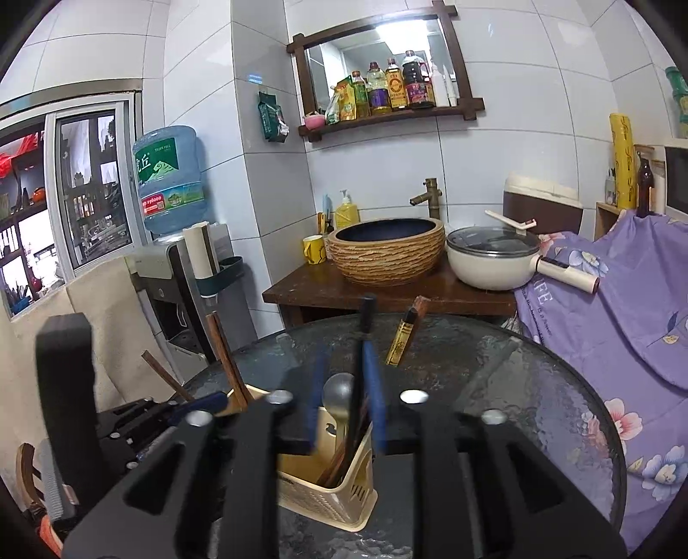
**Distance between the holder @ (x=326, y=493) and the metal spoon @ (x=337, y=386) please
[cm]**
8.7 centimeters

**If you measured straight from the surface at (x=514, y=231) to the black-and-gold chopstick @ (x=402, y=339) with a ruler, what would you get? [cm]**
69.3 centimeters

**Find the depth of the surface at (x=420, y=307). [cm]**
15.6 centimeters

**Compared with the black-and-gold chopstick @ (x=402, y=339), is the metal spoon @ (x=337, y=386) closer to the camera?**
no

**Quick check: how far is the surface at (x=544, y=318) from the surface at (x=274, y=167)? [cm]**
102.1 centimeters

**For this image, determine the depth of the surface at (x=274, y=167). [cm]**
93.3 centimeters

**Quick one: depth of the holder @ (x=326, y=493)? [cm]**
13.1 centimeters

